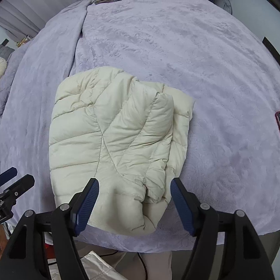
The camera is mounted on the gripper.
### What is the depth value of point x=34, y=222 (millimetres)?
49 millimetres

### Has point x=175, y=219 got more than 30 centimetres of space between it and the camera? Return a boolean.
False

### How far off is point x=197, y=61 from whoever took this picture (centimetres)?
23.9 centimetres

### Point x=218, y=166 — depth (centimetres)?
20.5 centimetres

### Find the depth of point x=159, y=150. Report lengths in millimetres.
198 millimetres

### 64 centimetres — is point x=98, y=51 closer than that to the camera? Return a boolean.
True

